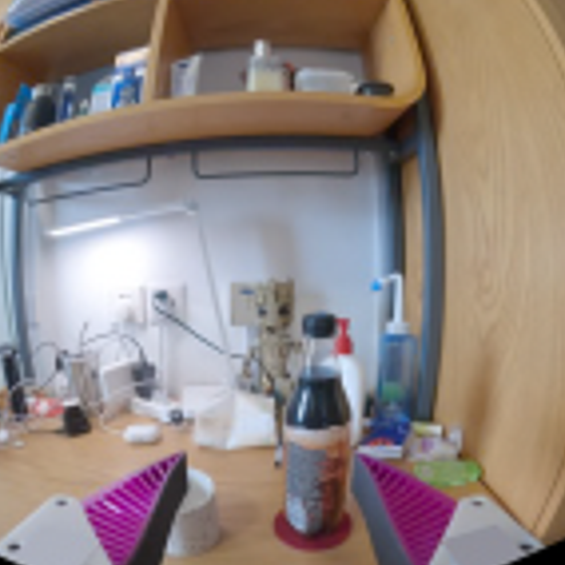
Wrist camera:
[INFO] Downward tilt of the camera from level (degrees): 5
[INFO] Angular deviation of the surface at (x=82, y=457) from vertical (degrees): 90
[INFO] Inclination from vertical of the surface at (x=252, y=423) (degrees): 17
